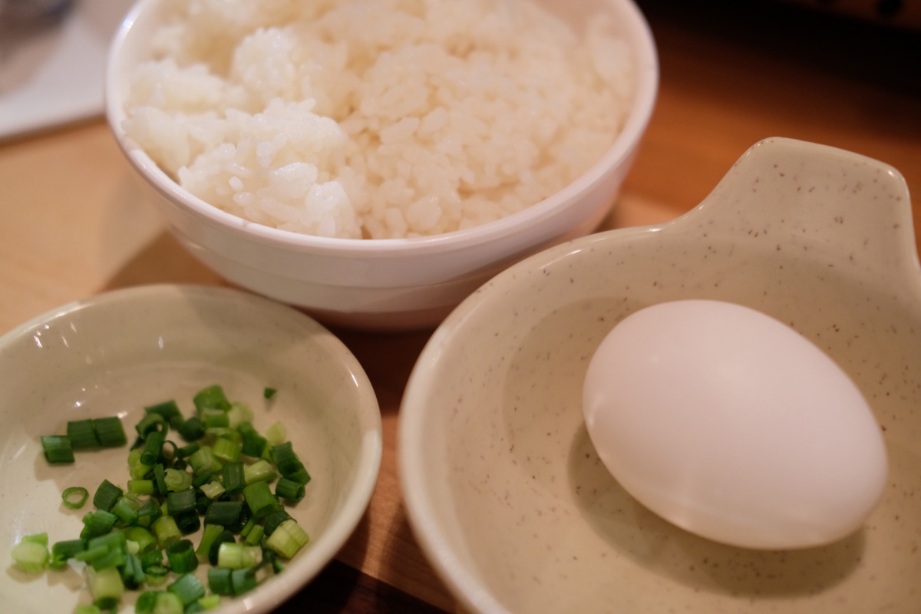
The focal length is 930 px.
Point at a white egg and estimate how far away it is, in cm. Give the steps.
Pixel: (735, 427)
Opposite edges: (594, 355), (879, 499)
Size in the image = √((879 − 594)² + (499 − 355)²) = 319 px
Actual size ≈ 5.5 cm
Depth = focal length × actual size / size in the image = 930 × 5.5 / 319 = 16.0 cm
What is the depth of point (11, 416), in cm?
18.7
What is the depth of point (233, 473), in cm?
18.0
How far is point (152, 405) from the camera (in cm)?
19.7
